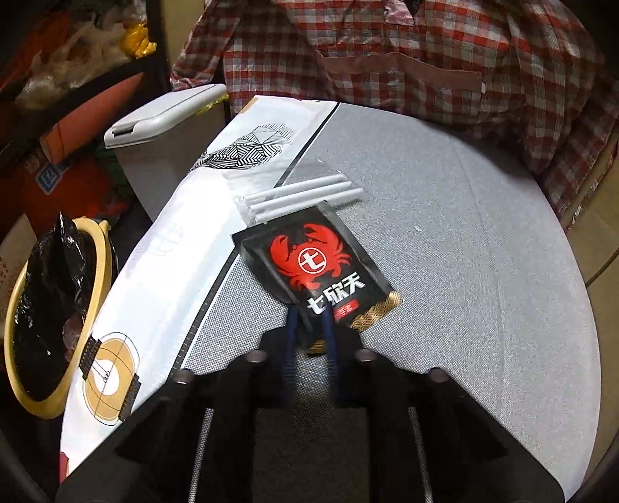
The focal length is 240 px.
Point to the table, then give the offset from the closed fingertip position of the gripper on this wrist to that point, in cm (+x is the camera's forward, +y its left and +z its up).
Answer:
(484, 271), offset (2.3, -13.8, 2.3)

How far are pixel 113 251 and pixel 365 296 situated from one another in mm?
263

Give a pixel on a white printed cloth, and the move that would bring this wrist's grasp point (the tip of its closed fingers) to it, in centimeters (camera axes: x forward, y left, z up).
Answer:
(174, 271), offset (1.7, 9.4, 2.4)

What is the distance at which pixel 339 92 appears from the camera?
0.357 metres

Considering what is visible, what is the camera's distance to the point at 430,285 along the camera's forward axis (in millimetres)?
145

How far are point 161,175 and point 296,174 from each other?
301 millimetres

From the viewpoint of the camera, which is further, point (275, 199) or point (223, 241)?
point (275, 199)

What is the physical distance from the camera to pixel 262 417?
0.096 m

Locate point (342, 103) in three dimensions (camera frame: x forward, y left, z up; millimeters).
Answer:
(354, -57, 261)

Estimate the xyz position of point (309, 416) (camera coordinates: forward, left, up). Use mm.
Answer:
(98, 0, -80)

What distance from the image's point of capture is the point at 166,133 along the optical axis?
29.1cm

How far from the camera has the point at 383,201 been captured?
19.4cm

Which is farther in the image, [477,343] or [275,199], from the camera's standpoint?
[275,199]

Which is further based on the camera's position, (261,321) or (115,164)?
(115,164)

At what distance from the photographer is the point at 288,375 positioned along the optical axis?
73 mm

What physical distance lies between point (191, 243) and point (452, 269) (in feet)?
0.634

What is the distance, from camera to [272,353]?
8.3cm

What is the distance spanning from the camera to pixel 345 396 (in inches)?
2.54

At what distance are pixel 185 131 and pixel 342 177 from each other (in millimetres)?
309
